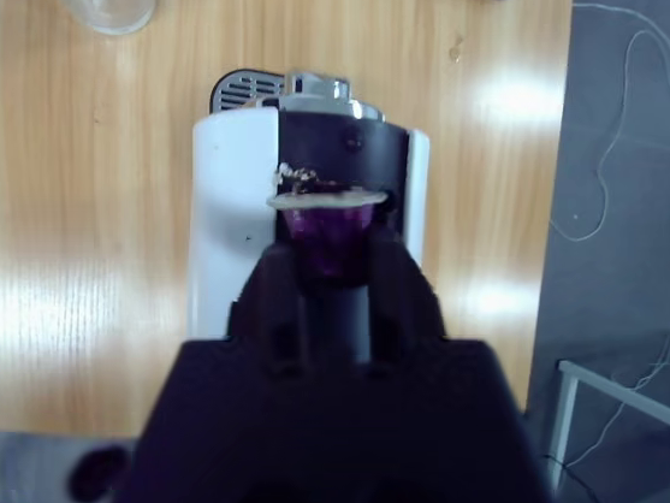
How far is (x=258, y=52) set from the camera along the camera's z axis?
0.310 m

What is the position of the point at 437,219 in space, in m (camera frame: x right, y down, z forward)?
(0.113, -0.035, 0.397)

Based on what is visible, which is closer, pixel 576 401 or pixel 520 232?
pixel 520 232

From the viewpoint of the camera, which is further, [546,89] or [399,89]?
[546,89]

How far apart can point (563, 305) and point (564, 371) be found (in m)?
0.289

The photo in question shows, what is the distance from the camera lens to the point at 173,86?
0.291 m

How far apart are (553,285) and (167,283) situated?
163.1 cm

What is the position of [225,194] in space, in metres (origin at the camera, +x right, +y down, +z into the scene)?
(-0.037, -0.019, 0.122)

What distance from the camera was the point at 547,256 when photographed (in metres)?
1.495

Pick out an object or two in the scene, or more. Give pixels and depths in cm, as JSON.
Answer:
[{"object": "purple coffee capsule", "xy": [326, 225], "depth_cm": 11.0}]

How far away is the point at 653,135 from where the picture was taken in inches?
64.96

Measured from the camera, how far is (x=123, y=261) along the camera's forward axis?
29.4cm

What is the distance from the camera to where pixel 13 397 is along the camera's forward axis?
0.278m

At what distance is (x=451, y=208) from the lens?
40.2 centimetres

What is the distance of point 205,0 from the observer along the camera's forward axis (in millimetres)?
291

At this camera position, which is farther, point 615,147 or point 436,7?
point 615,147

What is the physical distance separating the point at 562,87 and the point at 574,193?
1.292m

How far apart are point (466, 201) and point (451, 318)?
13.7 centimetres
